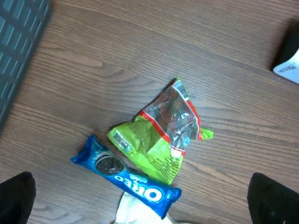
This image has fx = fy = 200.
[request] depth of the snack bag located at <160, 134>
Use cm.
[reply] Close to 34.3 centimeters.
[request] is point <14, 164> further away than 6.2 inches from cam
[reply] yes
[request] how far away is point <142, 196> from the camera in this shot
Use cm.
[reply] Close to 34.2 centimeters.
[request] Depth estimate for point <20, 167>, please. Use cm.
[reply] About 35.5 centimeters from the camera.
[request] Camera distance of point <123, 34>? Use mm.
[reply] 377 millimeters or so.
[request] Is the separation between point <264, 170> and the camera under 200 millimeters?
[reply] no
